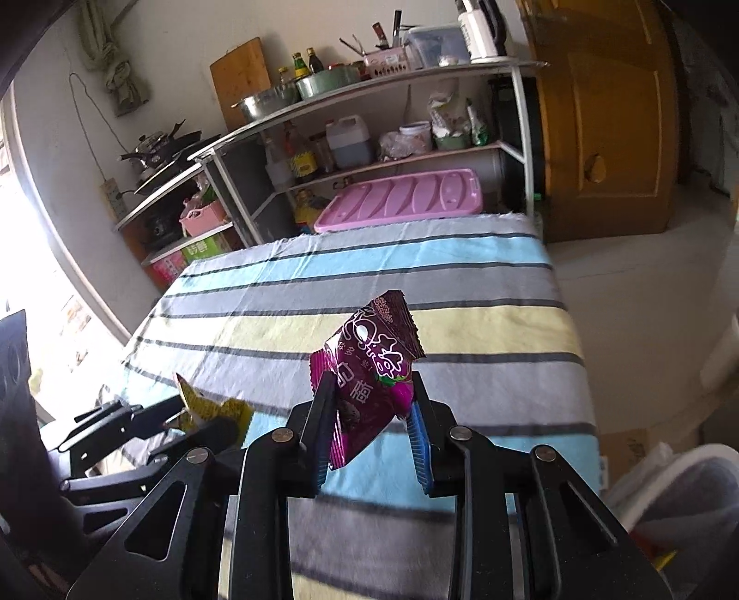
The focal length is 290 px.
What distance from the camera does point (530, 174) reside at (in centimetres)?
72.0

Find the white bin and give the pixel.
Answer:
[683, 498]

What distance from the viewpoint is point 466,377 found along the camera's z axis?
17.1cm

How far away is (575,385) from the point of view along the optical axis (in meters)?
0.139

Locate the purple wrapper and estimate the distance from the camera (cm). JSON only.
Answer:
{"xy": [369, 369], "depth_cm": 10.5}

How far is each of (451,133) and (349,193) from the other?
18.04 inches

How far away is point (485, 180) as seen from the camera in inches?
43.17

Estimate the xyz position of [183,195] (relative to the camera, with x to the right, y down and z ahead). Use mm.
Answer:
(-798, -503, 977)

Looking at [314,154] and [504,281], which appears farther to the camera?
[314,154]

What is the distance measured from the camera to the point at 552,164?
2.498 ft

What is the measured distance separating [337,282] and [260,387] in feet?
0.425

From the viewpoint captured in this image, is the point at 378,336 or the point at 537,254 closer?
the point at 378,336

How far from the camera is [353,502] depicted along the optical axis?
0.133 metres

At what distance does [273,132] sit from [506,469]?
1282mm

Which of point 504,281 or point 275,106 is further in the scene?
point 275,106

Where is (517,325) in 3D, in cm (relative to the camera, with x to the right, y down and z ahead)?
(10.8, 1.0, 18.6)

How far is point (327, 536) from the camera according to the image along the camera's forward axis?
121 millimetres

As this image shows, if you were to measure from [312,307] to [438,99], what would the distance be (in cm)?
90.2

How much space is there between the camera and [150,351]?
31.2 centimetres
